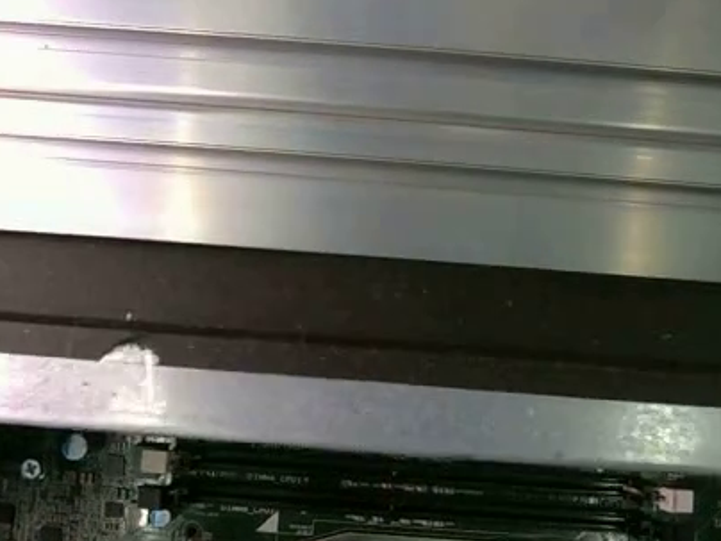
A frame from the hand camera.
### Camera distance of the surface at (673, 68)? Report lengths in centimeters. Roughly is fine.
25cm

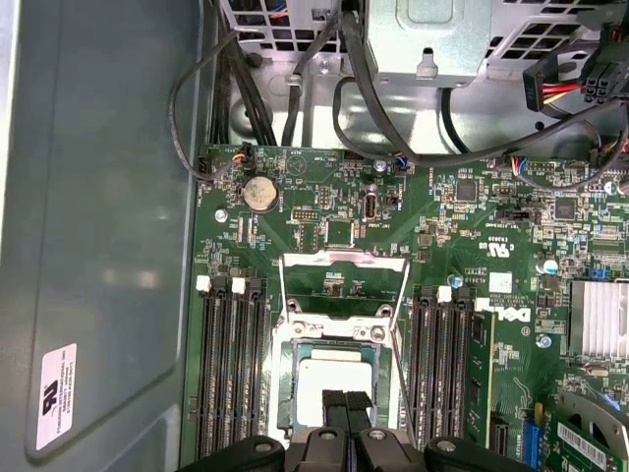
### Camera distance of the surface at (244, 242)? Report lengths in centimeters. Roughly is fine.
24cm

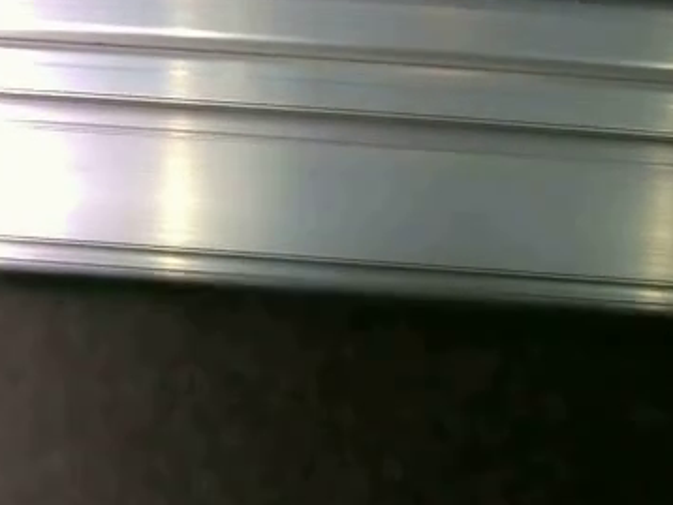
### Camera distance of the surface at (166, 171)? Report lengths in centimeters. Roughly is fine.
21cm

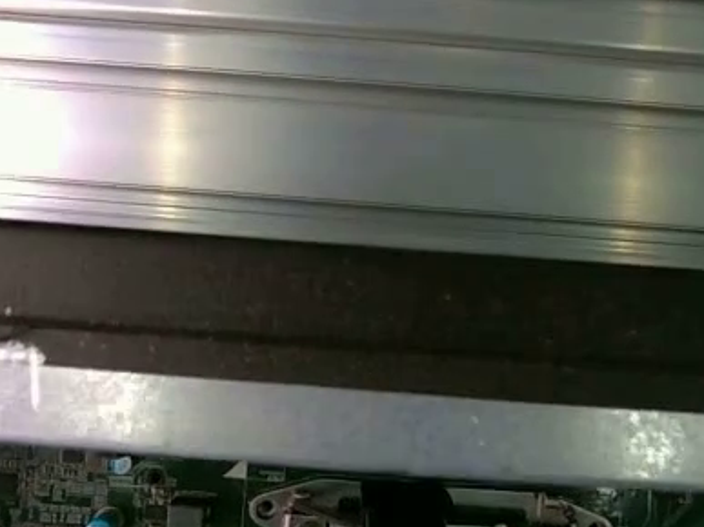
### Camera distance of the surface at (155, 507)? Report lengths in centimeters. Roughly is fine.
21cm

